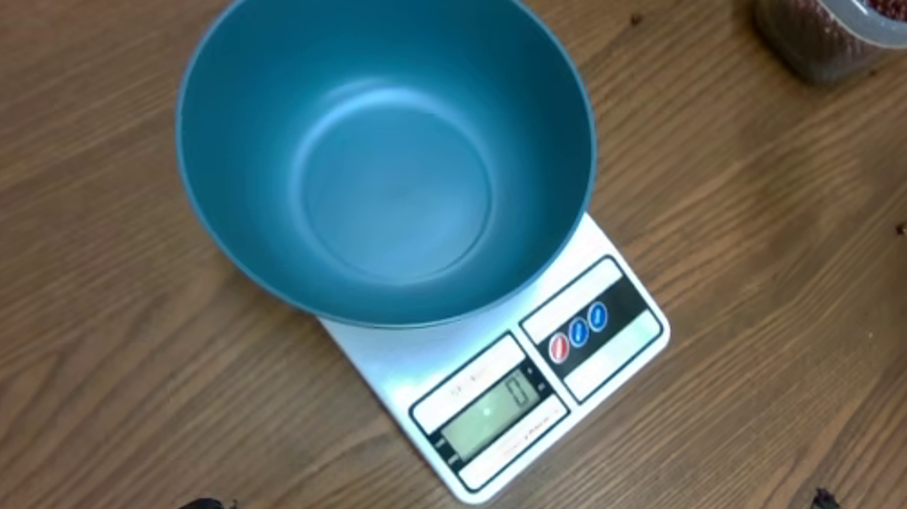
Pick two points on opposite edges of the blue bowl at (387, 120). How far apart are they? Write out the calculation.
True span ≈ 16.4 cm
Edge pixels: (181, 163), (595, 163)
Span in pixels = 595 − 181 = 414 px
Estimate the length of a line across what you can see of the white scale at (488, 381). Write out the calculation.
True span ≈ 15.1 cm
Edge pixels: (394, 418), (616, 251)
Span in pixels = √((616 − 394)² + (418 − 251)²) = 278 px
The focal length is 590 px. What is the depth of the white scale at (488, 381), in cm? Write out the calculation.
Depth = focal length × true span ÷ span in pixels = 590 × 15.1 ÷ 278 = 32.0 cm
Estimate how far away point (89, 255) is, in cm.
30.3
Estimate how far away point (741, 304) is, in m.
0.363
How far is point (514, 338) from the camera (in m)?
0.311
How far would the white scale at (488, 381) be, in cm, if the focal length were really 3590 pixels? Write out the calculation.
Depth = focal length × true span ÷ span in pixels = 3590 × 15.1 ÷ 278 = 195.0 cm
